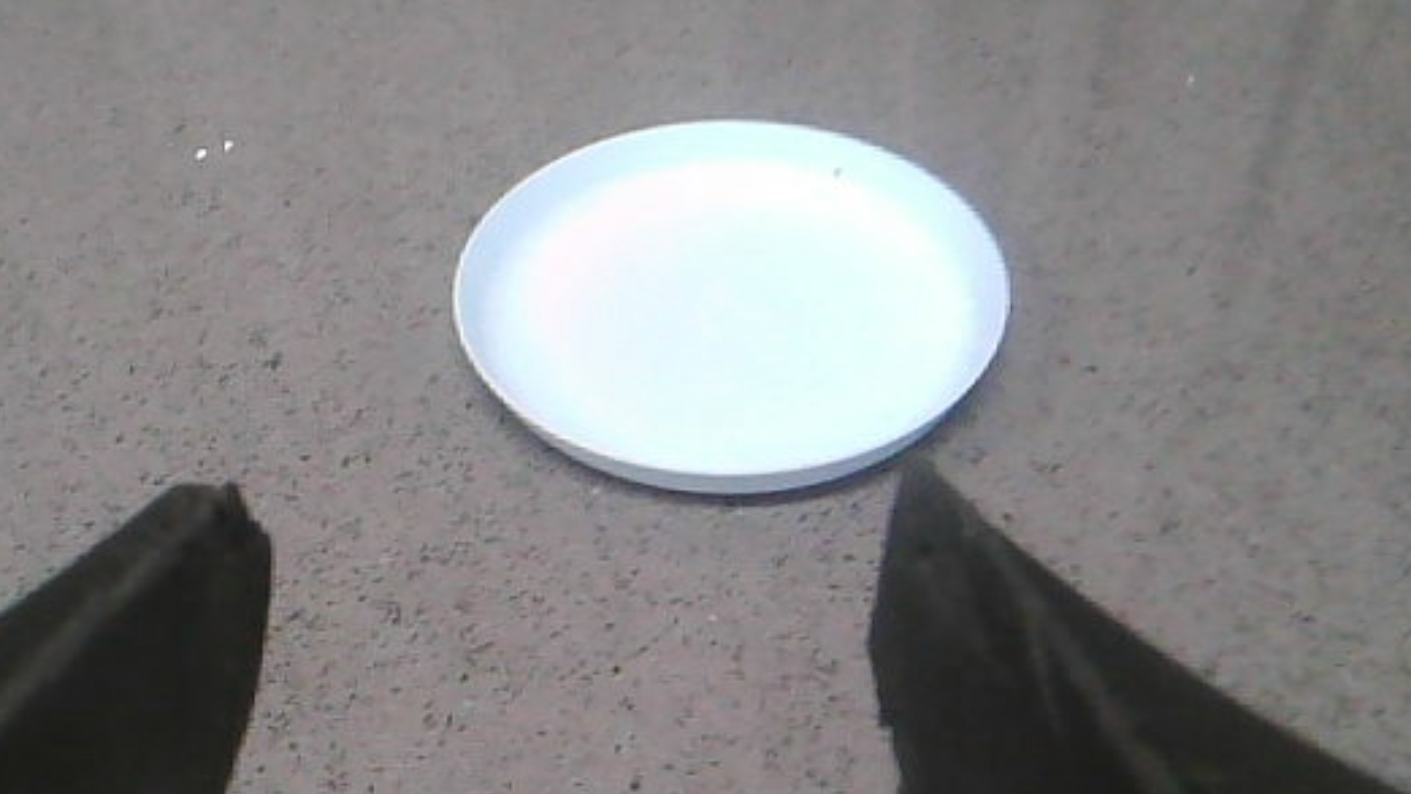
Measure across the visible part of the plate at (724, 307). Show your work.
Physical size ≈ 18.1 cm
Edges: (456, 306), (1008, 306)
Size in the image = 1008 - 456 = 552 px
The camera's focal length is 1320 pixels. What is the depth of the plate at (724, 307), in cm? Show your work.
Distance = focal length · physical size / size in the image = 1320 · 18.1 / 552 = 43.3 cm
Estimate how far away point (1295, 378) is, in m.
0.414
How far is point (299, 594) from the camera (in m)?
0.384
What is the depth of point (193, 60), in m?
0.635
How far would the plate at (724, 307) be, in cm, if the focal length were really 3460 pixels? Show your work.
Distance = focal length · physical size / size in the image = 3460 · 18.1 / 552 = 113.5 cm
